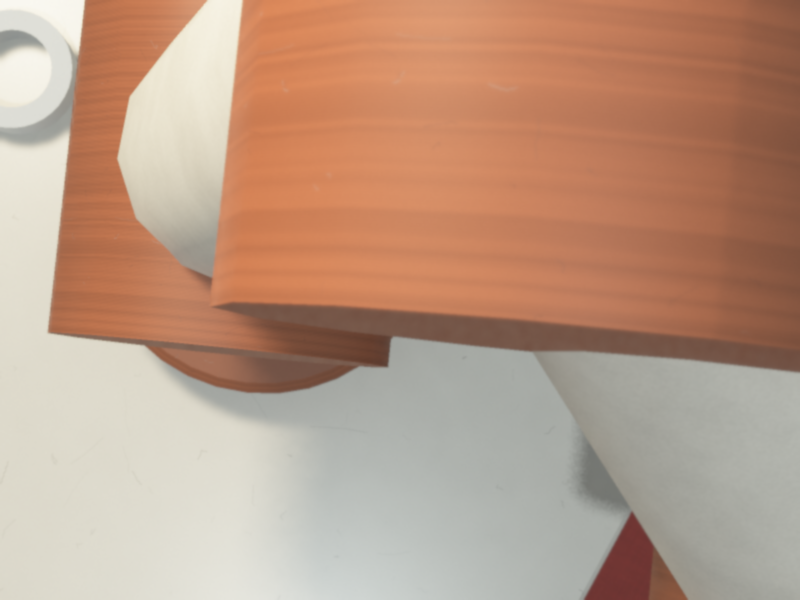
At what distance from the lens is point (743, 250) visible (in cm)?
22.7

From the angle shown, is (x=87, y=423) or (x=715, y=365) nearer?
(x=715, y=365)

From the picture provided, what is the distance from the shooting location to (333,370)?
2.450ft

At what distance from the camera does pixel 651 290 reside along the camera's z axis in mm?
225

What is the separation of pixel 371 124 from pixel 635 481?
5.44 inches

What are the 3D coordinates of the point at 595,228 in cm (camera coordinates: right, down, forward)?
(2.4, -0.9, 22.6)

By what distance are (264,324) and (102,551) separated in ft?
0.89

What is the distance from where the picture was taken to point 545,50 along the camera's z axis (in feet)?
0.74

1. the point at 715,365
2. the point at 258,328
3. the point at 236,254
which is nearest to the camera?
the point at 236,254

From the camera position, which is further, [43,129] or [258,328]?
[43,129]

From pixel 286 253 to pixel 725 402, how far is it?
0.10 metres

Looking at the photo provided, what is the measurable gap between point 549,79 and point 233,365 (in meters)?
0.53

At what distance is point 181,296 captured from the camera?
53.5cm

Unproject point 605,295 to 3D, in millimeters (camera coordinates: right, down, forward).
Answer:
(25, -1, 225)

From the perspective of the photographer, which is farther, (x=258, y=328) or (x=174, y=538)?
(x=174, y=538)

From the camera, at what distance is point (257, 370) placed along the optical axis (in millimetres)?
745

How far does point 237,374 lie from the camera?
74.5cm

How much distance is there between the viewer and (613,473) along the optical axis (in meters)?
0.36

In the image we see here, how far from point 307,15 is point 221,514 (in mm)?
547

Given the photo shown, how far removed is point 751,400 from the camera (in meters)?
0.31

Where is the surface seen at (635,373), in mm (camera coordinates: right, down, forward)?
(38, 12, 305)

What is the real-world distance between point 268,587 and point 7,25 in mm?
254

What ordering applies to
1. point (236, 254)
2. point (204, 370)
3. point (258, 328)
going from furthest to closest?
point (204, 370) > point (258, 328) > point (236, 254)
